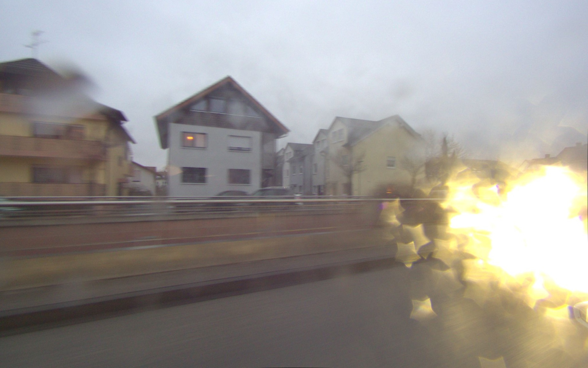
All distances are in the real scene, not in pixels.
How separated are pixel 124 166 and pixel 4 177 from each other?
11.8 m

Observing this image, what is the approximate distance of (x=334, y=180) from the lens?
3317 cm

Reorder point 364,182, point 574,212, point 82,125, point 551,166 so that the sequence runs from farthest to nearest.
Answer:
1. point 551,166
2. point 364,182
3. point 82,125
4. point 574,212

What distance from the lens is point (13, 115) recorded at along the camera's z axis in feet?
64.8

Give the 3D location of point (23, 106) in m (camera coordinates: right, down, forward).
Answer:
(-17.81, -5.01, 19.69)

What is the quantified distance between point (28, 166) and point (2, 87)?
497 centimetres

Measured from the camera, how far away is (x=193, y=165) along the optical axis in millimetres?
24286

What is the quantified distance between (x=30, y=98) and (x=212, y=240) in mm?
17100

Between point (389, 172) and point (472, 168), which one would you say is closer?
point (472, 168)

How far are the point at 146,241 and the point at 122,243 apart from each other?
834 millimetres

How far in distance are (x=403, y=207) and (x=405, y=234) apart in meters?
0.72

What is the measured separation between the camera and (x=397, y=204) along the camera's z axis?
879cm

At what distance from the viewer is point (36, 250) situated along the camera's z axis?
10.2 metres

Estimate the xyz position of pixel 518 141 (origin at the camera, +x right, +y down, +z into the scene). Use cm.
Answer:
(401, -77, 544)

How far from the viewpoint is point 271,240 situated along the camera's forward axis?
48.2ft

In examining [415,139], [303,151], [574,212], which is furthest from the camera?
[303,151]

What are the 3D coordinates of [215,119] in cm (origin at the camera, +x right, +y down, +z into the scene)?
(-664, -532, 2485)

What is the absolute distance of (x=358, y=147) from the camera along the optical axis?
30719 millimetres

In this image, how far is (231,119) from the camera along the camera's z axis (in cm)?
2538

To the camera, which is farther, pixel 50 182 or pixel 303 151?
pixel 303 151

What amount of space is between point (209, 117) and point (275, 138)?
5823 millimetres

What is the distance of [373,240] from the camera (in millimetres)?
6738
